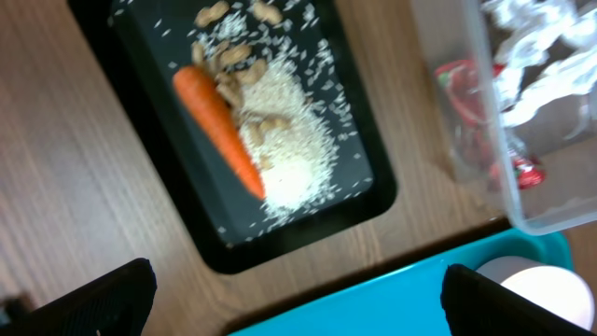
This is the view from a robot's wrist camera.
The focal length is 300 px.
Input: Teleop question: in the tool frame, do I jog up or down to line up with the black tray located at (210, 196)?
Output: Down
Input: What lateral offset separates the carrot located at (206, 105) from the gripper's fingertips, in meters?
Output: Left 0.078 m
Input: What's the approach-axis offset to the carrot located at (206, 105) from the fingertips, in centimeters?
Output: Approximately 17.9 cm
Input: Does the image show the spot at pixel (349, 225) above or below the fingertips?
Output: Above
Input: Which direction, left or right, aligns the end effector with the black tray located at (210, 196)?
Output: Left
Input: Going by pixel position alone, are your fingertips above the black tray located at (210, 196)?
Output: No
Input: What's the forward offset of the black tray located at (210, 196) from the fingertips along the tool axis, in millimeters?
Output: Approximately 183 mm
